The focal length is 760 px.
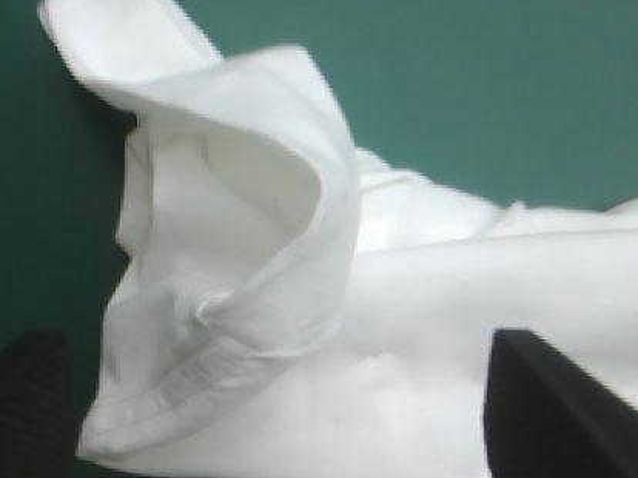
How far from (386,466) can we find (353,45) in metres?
0.14

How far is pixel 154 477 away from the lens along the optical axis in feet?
0.80

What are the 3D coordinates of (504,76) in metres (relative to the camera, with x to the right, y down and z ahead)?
(0.064, -0.056, 0.264)

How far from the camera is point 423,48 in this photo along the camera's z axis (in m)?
0.26

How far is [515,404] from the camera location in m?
0.11

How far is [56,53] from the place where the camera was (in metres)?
0.24

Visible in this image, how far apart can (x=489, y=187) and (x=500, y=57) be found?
4.6 cm

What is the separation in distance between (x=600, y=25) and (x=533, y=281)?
0.10 metres

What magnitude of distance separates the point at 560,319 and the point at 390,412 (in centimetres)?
6.2

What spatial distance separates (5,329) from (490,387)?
17.1 cm

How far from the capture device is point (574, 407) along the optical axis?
0.10 m

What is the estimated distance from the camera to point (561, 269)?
250 millimetres

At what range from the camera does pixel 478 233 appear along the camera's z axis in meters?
0.26

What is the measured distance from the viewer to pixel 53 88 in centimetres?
24.4

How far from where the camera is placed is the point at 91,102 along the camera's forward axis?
0.24 m

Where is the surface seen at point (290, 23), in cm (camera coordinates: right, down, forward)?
(-1.0, -7.3, 25.5)

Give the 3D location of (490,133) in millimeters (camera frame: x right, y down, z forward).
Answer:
(59, -36, 263)

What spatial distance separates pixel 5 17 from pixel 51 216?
0.07m
